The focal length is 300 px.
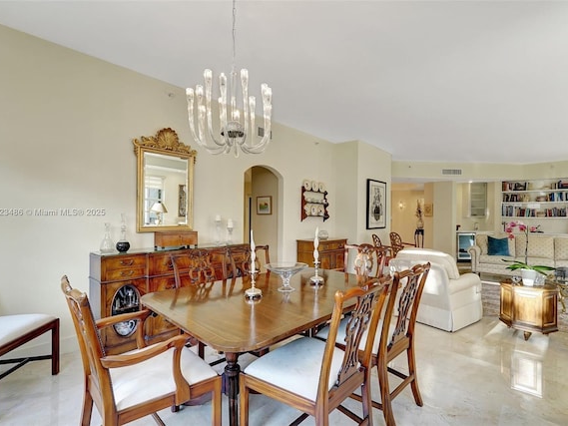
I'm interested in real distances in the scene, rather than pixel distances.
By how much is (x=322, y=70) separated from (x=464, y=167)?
6404 mm

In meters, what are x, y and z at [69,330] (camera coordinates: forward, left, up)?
(3.00, 2.06, -1.14)

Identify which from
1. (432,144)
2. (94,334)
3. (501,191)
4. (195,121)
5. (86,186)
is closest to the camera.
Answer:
(94,334)

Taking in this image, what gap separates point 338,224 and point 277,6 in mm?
4389

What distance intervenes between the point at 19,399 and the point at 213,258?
1.86m

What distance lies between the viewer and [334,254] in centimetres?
542

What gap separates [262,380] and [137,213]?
2527 mm

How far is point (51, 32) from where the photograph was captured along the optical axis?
273 cm

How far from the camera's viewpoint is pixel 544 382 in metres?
2.33

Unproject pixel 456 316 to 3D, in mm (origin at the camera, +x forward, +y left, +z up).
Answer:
(3381, -1990, -1193)

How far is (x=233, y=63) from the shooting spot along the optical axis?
303 centimetres

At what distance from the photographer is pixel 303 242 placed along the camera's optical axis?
17.1 feet

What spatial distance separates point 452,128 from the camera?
4.99 meters

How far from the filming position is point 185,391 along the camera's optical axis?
4.85 feet

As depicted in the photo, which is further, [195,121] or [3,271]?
[195,121]

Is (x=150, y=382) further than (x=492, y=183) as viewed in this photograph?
No

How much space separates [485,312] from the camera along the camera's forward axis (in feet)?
13.3

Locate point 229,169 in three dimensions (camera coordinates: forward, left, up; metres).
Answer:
(4.28, 0.76, 0.62)

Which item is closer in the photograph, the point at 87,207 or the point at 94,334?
the point at 94,334

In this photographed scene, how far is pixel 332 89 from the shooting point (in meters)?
3.60

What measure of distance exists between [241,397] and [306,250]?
11.9 ft

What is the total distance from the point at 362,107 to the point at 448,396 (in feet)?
11.3

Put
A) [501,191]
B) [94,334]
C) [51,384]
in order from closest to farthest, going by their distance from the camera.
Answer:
[94,334] → [51,384] → [501,191]
